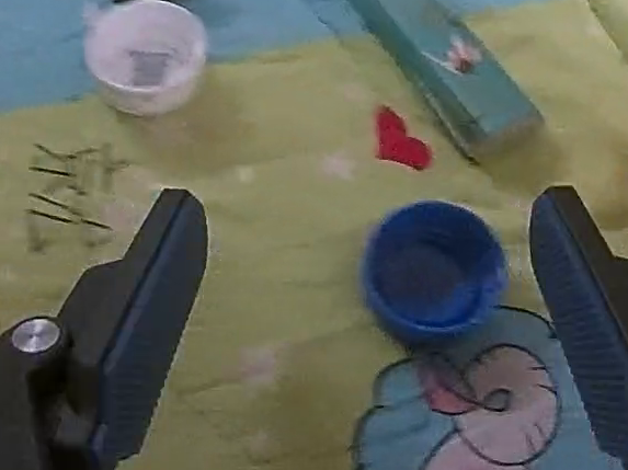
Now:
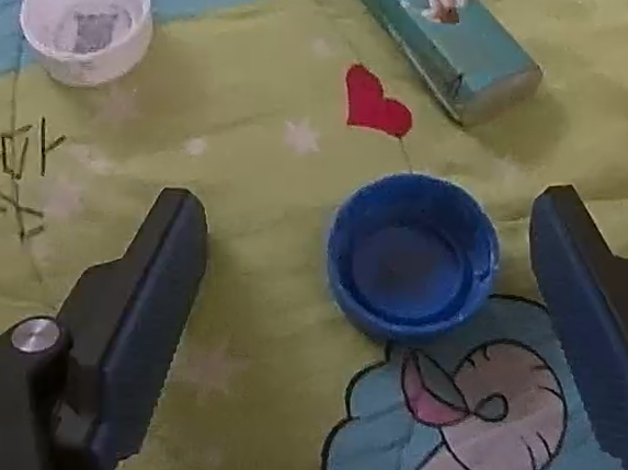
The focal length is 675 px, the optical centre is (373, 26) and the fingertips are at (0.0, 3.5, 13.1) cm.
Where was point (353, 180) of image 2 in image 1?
[383, 205]
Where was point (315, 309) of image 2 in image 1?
[349, 313]
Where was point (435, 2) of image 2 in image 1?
[453, 54]
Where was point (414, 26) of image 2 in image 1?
[435, 75]
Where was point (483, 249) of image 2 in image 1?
[492, 266]
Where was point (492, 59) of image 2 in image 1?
[501, 106]
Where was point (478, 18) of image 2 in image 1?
[490, 69]
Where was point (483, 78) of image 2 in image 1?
[494, 122]
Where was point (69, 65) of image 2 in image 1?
[130, 96]
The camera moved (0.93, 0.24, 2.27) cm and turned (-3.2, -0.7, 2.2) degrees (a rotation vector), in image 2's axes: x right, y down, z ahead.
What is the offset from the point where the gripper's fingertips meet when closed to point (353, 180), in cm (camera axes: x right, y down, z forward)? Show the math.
Match in image 1: (383, 205)
Lens distortion: small
Without the rotation = (383, 205) rotated by (3.2, 0.7, -2.2) degrees = (397, 165)
Shift in x = 397 - 353 = 44 px
Pixels from centre = 397 - 373 = 24 px
Depth = (focal length * move right - pixels from centre * move ahead) / shift = (675 * 0.93 - 24 * 2.27) / 44 = (627.75 - 54.48) / 44 = 573.27 / 44 = 13.0 cm
Right of the camera = (x - centre x) * depth / focal length = (353 - 373) * 13.0 / 675 = -0.4 cm
Down from the camera = (y - centre y) * depth / focal length = (180 - 26) * 13.0 / 675 = 3.0 cm
From the fingertips = (right, down, depth) - fingertips = (-0.4, 3.0, 13.0) - (0.0, 3.5, 13.1) = (-0.4, -0.5, -0.1) cm
Is that point where the fingertips would close? yes
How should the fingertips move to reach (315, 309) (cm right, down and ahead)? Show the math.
Match in image 1: (349, 313)
Lens distortion: large, but it mostly cancels out here
Without the rotation = (349, 313) rotated by (3.2, 0.7, -2.2) degrees = (368, 270)
Shift in x = 368 - 315 = 53 px
Pixels from centre = 368 - 373 = -5 px
Depth = (focal length * move right - pixels from centre * move ahead) / shift = (675 * 0.93 - (-5) * 2.27) / 53 = (627.75 - (-11.35)) / 53 = 639.1 / 53 = 12.1 cm
Right of the camera ≈ -1.1 cm
Down from the camera ≈ 5.4 cm
From the fingertips = (right, down, depth) - fingertips = (-1.1, 5.4, 12.1) - (0.0, 3.5, 13.1) = (-1.1, 1.9, -1.0) cm
Is that point where the fingertips would close? maybe
